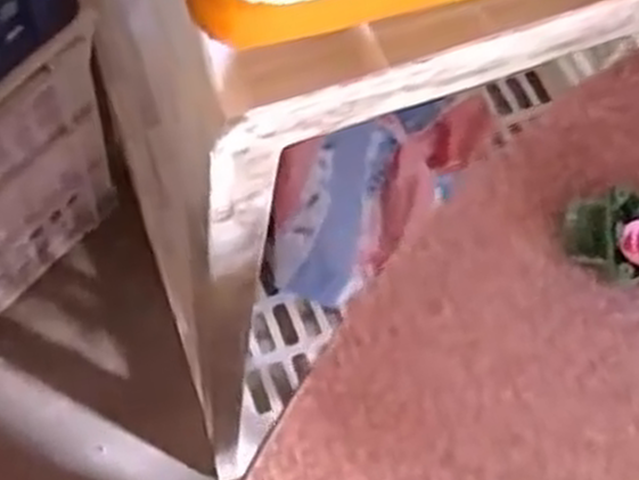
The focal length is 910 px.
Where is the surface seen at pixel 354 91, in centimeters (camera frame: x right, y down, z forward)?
(1.0, -4.3, 26.3)

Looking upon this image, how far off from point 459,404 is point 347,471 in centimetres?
4.7

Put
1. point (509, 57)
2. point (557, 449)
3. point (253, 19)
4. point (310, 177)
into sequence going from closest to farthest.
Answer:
point (253, 19) < point (509, 57) < point (557, 449) < point (310, 177)

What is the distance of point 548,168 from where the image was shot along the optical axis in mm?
367

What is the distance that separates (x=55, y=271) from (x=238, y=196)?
34.61 inches

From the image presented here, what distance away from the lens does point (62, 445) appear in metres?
1.042

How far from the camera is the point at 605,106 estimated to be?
37.7cm

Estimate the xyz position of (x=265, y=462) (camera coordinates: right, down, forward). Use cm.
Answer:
(-1.9, 7.6, 32.1)

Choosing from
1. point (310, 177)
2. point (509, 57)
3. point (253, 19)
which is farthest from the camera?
point (310, 177)

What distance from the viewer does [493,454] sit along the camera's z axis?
0.329 metres

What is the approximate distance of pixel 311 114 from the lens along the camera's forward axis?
263mm

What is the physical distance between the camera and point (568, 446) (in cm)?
33.4

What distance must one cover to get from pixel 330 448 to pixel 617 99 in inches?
7.08

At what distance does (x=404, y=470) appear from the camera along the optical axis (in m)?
0.325

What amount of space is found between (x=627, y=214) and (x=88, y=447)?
82.1 centimetres

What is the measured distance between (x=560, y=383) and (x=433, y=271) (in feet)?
0.191

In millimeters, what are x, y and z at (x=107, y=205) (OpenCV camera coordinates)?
(-257, -41, 1087)

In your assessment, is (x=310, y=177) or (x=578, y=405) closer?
(x=578, y=405)

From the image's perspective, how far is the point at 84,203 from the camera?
1056mm

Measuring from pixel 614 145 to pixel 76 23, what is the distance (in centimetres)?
53.1

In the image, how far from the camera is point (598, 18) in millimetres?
284
